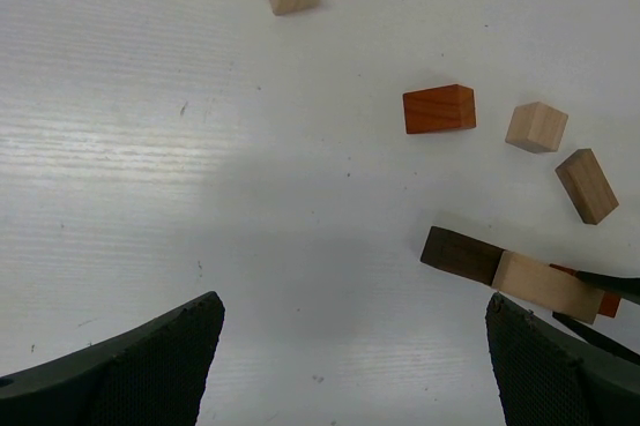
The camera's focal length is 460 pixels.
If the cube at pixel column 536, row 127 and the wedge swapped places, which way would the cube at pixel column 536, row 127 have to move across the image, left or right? left
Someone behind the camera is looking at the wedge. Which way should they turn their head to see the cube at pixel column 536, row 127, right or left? right
